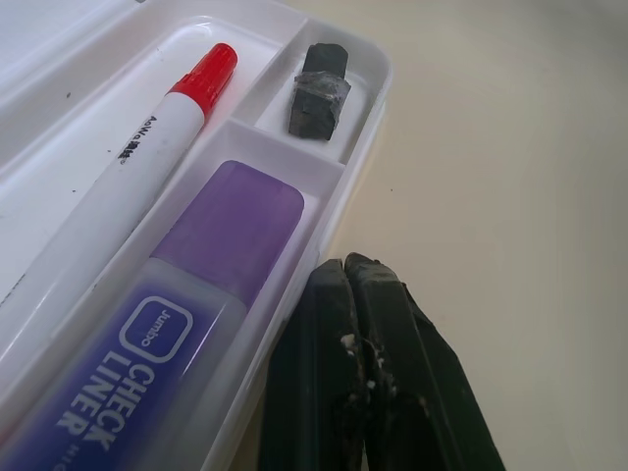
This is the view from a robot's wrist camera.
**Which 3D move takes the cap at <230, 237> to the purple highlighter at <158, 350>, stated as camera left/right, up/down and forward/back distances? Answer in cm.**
1 to the left; 2 down; 2 back

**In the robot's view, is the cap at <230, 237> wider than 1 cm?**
Yes.

